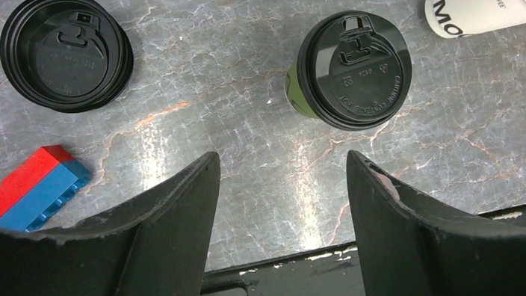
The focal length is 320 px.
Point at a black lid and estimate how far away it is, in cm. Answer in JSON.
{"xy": [66, 54], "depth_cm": 26.0}
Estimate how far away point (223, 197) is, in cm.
32.0
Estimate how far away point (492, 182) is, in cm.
40.2
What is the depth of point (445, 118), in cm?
38.7
